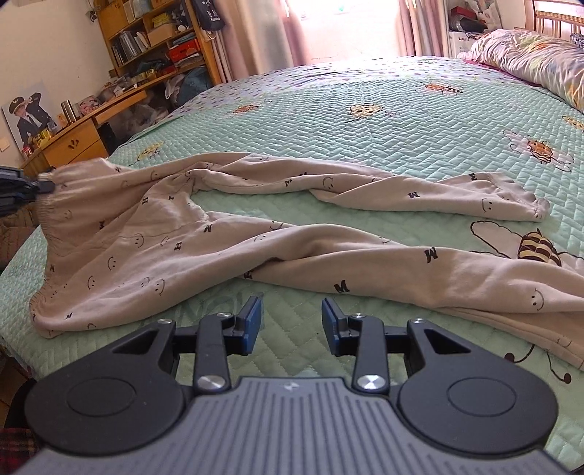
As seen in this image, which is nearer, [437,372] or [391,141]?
[437,372]

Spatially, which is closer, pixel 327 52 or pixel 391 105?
pixel 391 105

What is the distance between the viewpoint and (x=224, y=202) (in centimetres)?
34.1

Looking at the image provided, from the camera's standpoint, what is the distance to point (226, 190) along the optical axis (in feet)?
1.158

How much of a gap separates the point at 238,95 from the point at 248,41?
1.366 m

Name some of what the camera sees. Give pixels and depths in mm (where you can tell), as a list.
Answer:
- beige trousers (256, 234)
- floral duvet (529, 59)
- crowded bookshelf (153, 40): 1704 mm
- bed (365, 146): 389 mm

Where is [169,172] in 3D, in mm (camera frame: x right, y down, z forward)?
(-190, -100, 383)

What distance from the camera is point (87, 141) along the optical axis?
4.043ft

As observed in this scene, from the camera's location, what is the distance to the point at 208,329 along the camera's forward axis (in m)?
0.082

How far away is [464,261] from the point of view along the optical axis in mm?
174

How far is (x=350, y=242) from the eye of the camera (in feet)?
0.704

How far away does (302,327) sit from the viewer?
0.188 m

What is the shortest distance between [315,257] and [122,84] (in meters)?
2.558

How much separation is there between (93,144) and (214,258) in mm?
1684

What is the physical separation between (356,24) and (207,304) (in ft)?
8.563

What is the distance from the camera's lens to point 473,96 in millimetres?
532

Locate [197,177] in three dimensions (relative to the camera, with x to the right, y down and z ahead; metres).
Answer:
(-0.141, -0.088, 0.378)
